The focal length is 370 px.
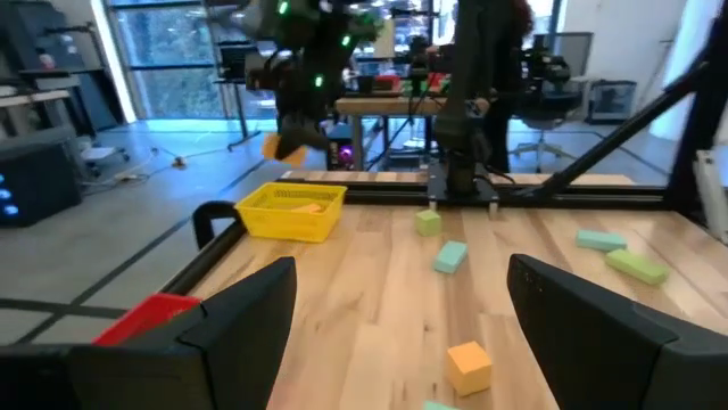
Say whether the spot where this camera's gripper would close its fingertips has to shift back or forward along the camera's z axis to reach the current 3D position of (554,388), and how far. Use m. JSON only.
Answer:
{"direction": "back", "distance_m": 0.025}

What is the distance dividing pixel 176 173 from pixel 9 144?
1.145 metres

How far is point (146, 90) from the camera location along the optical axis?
15.284ft

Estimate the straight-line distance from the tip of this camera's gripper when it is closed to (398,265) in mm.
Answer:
406

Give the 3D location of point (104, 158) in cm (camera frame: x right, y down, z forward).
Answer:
(-260.6, -49.1, 360.6)

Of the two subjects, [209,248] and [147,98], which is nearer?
[209,248]

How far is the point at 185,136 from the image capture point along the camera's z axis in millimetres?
4587

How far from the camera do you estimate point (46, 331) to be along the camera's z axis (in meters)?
1.585

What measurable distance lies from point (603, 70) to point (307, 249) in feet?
15.314

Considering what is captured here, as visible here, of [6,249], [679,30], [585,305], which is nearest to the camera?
[585,305]

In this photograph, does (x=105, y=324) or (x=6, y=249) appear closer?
(x=105, y=324)

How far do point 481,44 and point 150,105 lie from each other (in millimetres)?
5229

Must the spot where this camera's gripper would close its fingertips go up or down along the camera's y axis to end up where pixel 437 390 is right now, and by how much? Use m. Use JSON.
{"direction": "down", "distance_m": 0.143}

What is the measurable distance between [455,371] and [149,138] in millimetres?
5094

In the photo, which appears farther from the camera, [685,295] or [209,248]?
[209,248]

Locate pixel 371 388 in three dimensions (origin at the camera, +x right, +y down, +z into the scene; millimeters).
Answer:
(3, 163, 331)

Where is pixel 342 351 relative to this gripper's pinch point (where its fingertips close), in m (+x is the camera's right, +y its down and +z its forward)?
(-0.035, 0.126, 0.264)

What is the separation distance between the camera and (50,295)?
5.991ft

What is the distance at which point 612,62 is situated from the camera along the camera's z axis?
3.986 metres

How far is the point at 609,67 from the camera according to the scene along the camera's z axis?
13.152ft

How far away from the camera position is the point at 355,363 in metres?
0.358

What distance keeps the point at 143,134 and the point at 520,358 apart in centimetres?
534.3

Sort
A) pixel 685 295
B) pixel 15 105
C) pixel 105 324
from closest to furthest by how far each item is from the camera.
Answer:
pixel 685 295 → pixel 105 324 → pixel 15 105

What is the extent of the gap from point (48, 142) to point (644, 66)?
221.22 inches

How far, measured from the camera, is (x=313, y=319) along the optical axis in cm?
41.8

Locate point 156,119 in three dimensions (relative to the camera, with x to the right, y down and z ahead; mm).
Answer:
(-2778, -1176, 4808)

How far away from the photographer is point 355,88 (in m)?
2.095
